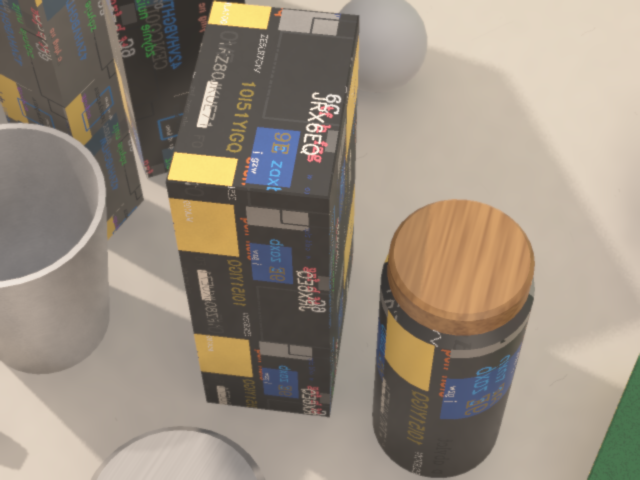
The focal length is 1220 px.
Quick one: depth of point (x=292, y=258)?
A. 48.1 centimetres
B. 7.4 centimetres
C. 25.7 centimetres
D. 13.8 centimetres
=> A.
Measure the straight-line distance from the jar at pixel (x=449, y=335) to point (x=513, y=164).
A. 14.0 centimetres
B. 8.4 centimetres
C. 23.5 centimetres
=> C.
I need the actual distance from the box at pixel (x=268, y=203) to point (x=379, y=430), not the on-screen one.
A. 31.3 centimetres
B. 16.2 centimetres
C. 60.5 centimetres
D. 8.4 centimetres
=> B.
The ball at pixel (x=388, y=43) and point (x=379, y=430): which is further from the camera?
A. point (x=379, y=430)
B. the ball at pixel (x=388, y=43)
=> B.
